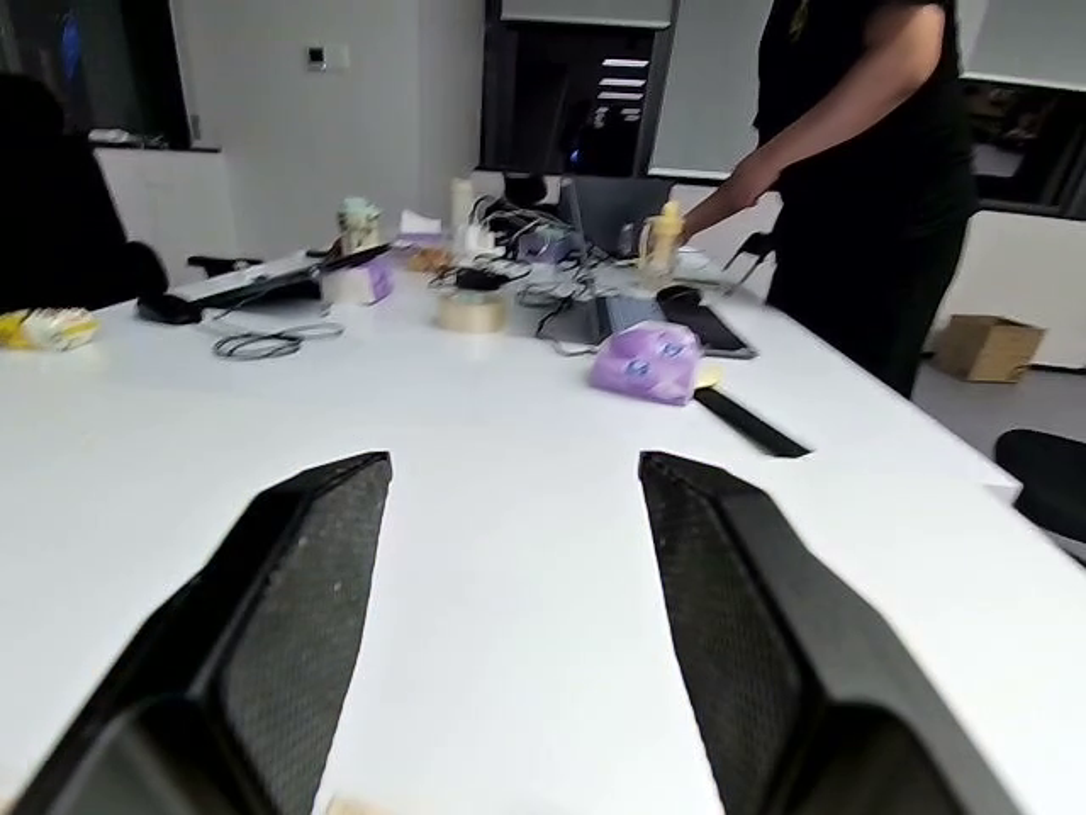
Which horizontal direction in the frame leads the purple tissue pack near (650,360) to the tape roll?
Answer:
left
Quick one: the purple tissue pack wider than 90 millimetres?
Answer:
yes
